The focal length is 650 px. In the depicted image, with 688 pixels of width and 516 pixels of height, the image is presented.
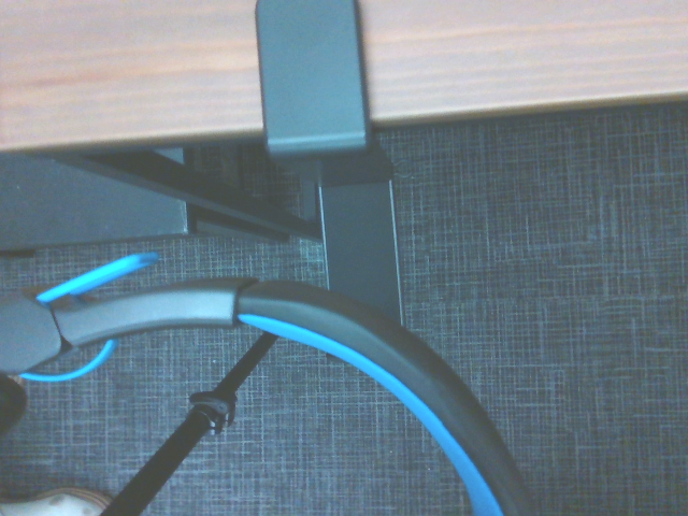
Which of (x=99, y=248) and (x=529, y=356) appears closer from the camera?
(x=529, y=356)

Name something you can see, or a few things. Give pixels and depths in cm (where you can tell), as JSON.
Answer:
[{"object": "hook", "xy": [311, 80], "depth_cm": 23.6}, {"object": "headband", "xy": [356, 333]}]

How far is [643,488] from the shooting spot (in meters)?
0.921

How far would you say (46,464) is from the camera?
3.470 feet

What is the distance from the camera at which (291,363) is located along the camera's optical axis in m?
0.993

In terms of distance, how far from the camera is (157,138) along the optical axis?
10.03 inches

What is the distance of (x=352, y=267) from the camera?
0.337 metres

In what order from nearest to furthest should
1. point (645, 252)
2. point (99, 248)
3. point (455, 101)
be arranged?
1. point (455, 101)
2. point (645, 252)
3. point (99, 248)

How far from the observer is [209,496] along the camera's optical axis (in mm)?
1006

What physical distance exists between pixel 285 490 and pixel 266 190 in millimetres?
457

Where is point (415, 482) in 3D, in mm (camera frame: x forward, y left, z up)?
(963, -103, -338)

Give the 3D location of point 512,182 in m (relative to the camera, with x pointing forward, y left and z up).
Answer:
(0.955, -0.244, 0.103)

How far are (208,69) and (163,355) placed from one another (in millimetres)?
850

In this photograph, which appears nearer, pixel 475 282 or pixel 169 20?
pixel 169 20

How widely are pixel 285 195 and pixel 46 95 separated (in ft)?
2.427

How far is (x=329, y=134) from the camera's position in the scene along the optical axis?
0.771 feet

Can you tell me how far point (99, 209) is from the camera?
21.48 inches

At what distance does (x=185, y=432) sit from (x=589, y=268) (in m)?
0.615
